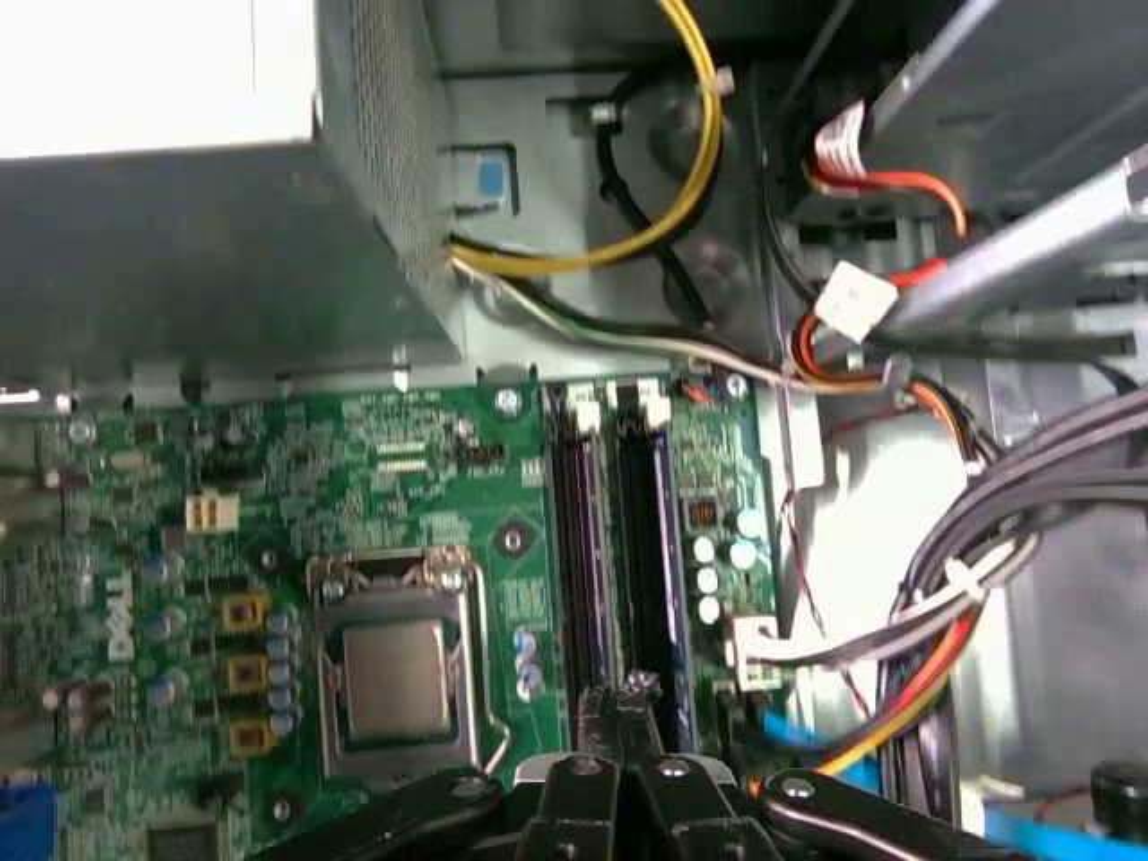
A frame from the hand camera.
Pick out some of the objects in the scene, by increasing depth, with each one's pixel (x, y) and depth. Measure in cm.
1. white cable connector: [852, 302], 15.7 cm
2. red cable: [874, 180], 16.9 cm
3. yellow cable: [908, 716], 17.1 cm
4. red cable: [962, 630], 17.3 cm
5. yellow cable: [709, 149], 17.5 cm
6. blue cable: [863, 774], 18.2 cm
7. green motherboard: [225, 630], 21.6 cm

